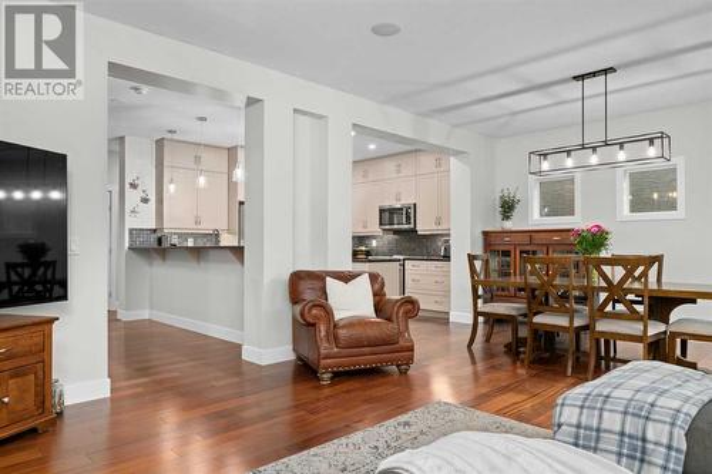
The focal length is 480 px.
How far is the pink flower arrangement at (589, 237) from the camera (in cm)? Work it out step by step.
Endpoints: (571, 236), (611, 236)
Real size ~ 37.9 cm
Apparent size = 611 - 571 = 40 px
Depth = focal length * real size / apparent size = 480 * 37.9 / 40 = 454.8 cm
